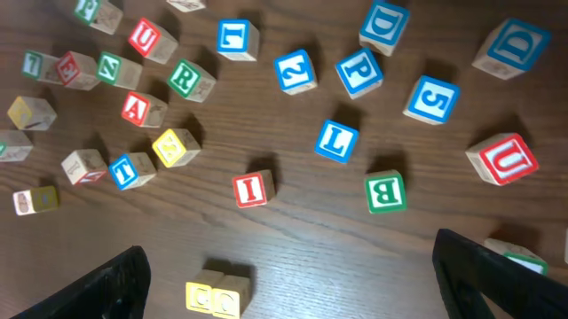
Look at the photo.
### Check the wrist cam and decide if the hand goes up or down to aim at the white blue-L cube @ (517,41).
Up

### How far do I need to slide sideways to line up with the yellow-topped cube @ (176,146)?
10.7 cm to the left

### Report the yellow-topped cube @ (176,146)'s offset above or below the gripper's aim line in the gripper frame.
3.9 cm down

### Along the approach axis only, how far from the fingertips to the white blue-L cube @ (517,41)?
15.2 cm

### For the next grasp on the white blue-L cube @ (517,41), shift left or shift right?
Right

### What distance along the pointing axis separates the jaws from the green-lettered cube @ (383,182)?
13.6 cm

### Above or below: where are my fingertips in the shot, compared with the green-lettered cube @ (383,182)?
Below

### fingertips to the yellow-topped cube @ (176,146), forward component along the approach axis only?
19.6 cm

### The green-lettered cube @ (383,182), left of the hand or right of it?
Right

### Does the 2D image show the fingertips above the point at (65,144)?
No

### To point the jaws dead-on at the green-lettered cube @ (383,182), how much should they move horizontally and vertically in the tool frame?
8.4 cm to the right; 4.6 cm down

